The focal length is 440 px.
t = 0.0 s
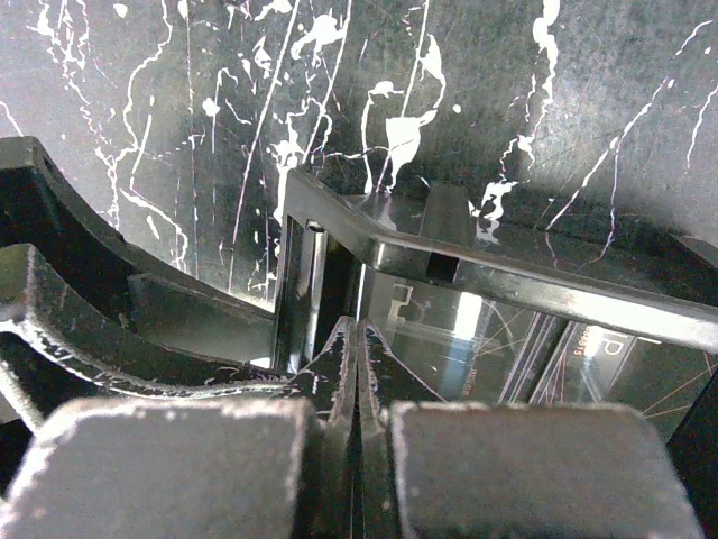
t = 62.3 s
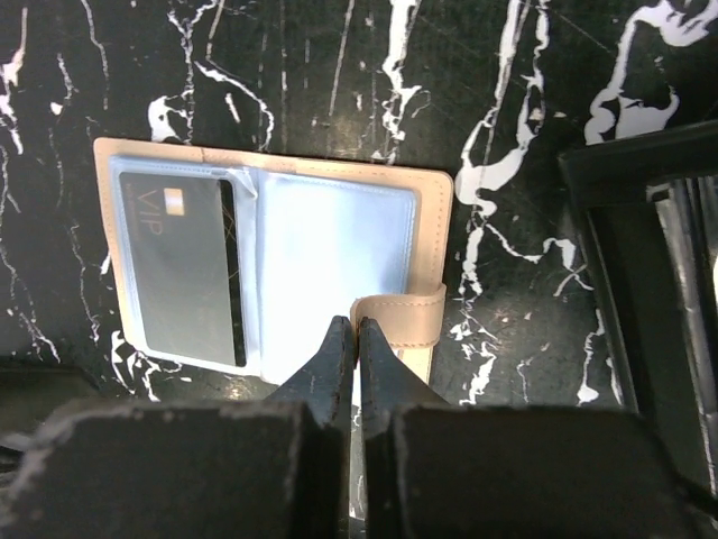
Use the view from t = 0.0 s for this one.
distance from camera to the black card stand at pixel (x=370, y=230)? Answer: 11.3 cm
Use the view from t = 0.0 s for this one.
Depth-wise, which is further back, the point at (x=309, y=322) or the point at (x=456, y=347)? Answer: The point at (x=456, y=347)
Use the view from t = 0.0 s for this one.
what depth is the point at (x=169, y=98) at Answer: 18.0 cm
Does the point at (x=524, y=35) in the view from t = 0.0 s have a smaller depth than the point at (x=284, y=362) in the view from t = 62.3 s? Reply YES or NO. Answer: YES
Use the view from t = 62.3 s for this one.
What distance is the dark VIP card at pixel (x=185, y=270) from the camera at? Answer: 19.3 cm
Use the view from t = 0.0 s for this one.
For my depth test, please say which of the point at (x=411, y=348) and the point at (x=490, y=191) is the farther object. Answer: The point at (x=411, y=348)
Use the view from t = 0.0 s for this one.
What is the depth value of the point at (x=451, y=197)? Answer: 15.5 cm
